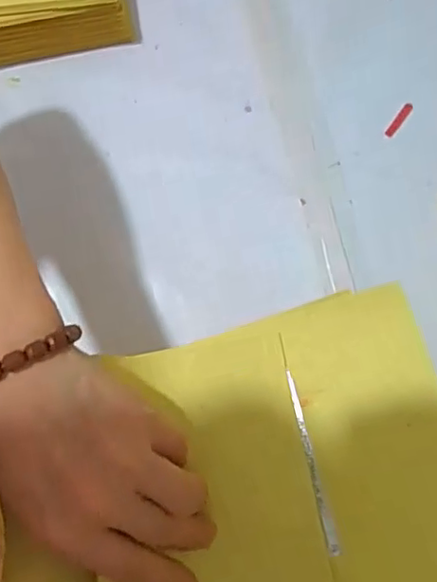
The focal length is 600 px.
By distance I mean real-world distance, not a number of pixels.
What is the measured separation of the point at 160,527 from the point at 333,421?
10.0 centimetres

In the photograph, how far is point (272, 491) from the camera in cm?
29.6

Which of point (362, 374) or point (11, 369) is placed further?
point (362, 374)

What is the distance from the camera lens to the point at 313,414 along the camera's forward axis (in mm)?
305

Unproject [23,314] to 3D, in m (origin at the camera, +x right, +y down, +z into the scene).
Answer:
(-0.079, 0.009, 0.235)

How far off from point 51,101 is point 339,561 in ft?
1.328

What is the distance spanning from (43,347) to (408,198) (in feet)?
1.181

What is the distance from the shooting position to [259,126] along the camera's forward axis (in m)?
0.503

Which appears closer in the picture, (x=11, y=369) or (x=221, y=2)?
(x=11, y=369)

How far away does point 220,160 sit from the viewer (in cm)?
50.6

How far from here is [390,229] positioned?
0.500 m

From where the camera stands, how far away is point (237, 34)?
51.2cm

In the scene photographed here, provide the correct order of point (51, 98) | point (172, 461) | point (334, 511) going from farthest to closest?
point (51, 98)
point (334, 511)
point (172, 461)

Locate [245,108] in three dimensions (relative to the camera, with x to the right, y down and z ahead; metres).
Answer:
(0.021, -0.151, 0.501)

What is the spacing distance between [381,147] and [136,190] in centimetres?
20.4

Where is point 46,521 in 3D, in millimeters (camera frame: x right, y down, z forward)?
(-65, 87, 222)

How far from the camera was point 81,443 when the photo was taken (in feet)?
0.750

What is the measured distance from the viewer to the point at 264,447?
0.990 feet

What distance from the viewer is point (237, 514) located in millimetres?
292

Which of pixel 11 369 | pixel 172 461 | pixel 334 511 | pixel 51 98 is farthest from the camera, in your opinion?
pixel 51 98

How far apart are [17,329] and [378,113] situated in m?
0.389

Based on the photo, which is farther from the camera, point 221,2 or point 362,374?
point 221,2

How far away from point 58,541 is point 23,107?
38.5cm
